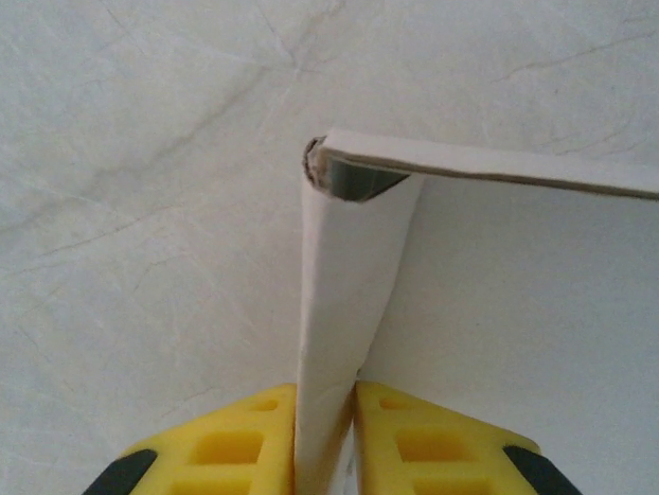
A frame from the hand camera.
The surface at [349, 10] and the surface at [652, 361] are 15cm apart.
The surface at [180, 448] and the surface at [153, 381] are 7cm apart.
The surface at [572, 408] and the surface at [372, 410] are 9cm apart.
